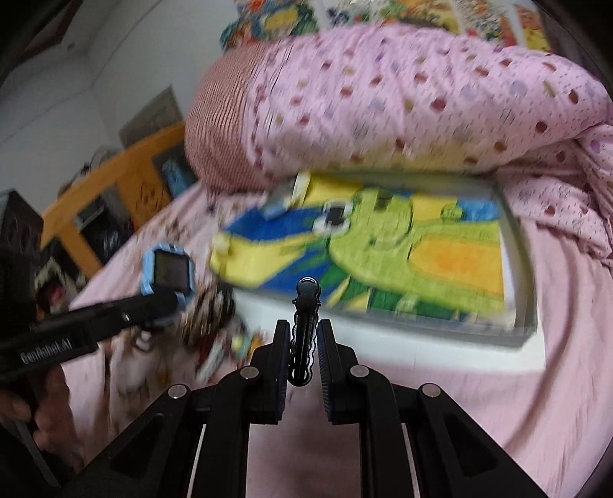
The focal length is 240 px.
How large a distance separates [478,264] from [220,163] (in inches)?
18.12

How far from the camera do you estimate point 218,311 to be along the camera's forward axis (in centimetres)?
25.5

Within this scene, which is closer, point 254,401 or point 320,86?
point 254,401

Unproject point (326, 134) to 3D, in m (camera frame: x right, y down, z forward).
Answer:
(0.032, -0.177, 0.278)

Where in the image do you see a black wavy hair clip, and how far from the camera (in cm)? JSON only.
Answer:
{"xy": [307, 299], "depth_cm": 11.5}

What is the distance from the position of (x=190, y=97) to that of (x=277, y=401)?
1513 mm

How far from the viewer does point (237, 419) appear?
5.5 cm

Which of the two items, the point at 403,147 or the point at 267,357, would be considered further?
the point at 403,147

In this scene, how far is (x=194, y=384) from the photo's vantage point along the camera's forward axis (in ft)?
0.628

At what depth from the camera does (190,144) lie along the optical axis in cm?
43.3

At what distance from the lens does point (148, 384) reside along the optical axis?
198mm

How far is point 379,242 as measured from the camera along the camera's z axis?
0.269 metres

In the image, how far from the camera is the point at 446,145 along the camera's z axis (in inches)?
8.25

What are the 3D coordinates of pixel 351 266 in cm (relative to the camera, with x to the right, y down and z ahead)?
(5.3, -0.1, 25.5)

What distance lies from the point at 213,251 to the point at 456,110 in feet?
1.090

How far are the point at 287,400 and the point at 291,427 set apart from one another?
2.3cm

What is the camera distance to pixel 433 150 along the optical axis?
0.224 m
